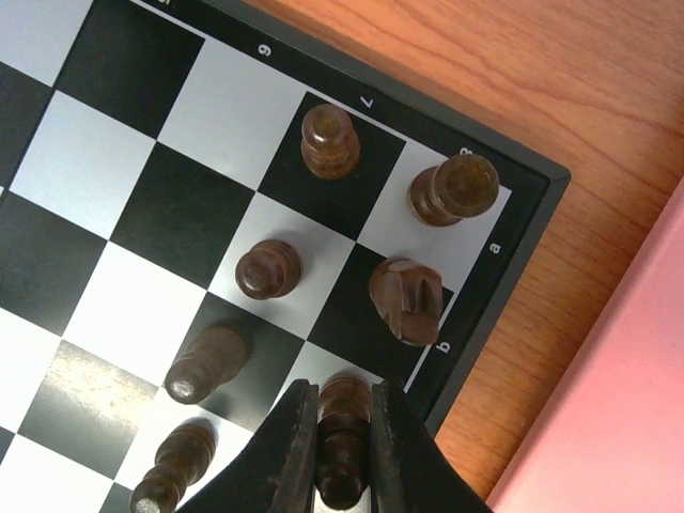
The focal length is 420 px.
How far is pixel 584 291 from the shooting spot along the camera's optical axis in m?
0.136

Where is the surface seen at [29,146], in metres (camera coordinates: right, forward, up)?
(-0.089, 0.117, 0.031)

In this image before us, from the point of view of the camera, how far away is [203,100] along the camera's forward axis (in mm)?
117

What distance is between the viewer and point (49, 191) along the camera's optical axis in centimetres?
11.8

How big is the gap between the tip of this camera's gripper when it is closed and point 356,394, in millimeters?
18

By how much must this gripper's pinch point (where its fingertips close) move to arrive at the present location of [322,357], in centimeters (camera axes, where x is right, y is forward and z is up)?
(-0.7, 2.5, 0.5)

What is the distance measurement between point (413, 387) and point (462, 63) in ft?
0.332

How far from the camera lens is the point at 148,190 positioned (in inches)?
4.63

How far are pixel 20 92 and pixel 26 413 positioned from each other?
92mm

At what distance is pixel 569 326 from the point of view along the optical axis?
136 millimetres

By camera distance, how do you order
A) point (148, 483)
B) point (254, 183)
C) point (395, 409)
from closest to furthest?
point (395, 409), point (148, 483), point (254, 183)

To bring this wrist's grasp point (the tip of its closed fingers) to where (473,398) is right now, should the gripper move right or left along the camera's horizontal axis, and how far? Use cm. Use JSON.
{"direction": "right", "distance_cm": 4.2}

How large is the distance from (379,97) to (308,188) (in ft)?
0.106

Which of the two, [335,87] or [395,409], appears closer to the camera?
[395,409]

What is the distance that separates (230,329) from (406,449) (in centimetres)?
7.2

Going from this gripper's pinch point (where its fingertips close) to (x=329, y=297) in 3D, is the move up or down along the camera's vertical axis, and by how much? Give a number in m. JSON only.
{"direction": "up", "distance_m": 0.022}

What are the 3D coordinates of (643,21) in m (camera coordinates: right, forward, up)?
(0.095, 0.131, 0.074)

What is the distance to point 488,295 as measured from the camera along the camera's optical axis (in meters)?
0.119

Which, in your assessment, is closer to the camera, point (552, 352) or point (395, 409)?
point (395, 409)

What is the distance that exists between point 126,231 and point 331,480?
0.284 feet

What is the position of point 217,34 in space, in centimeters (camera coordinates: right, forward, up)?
(-3.5, 11.6, 6.2)

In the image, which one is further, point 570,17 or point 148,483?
point 570,17

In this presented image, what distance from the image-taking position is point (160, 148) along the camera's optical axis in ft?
0.384

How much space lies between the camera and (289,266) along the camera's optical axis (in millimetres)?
103

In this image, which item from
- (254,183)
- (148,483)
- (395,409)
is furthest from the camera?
(254,183)

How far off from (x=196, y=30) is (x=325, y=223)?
65mm

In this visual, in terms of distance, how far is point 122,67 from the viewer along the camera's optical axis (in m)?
0.116
